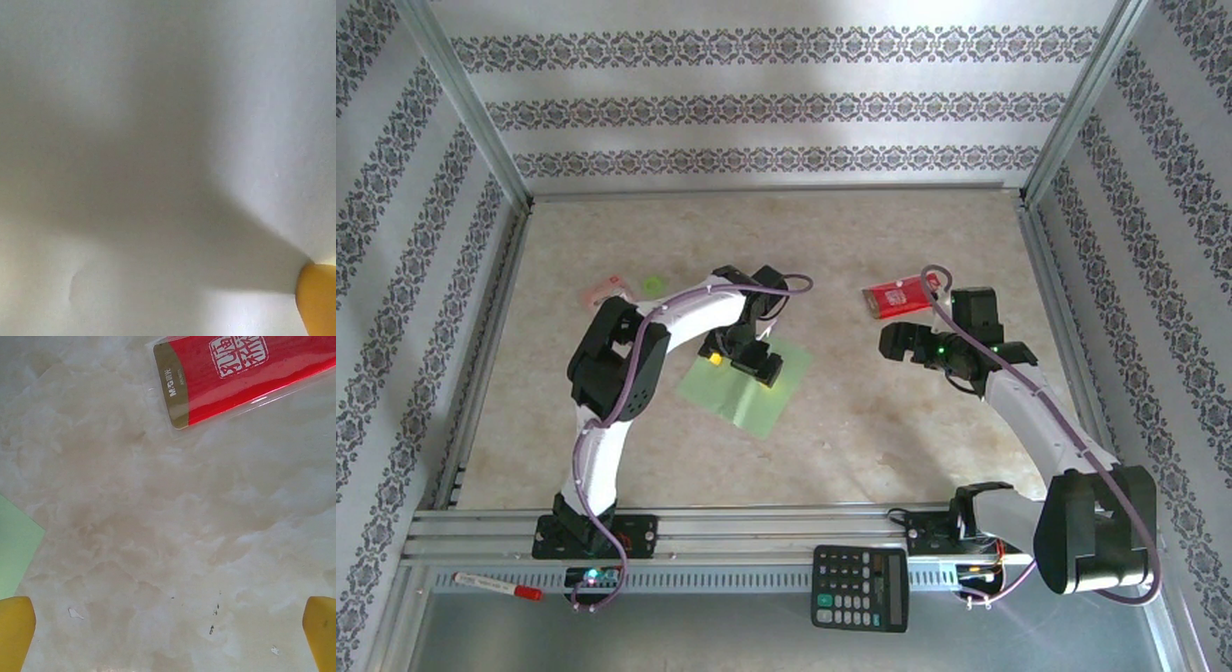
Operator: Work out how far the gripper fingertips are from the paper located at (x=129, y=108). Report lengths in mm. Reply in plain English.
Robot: The gap is 50 millimeters.
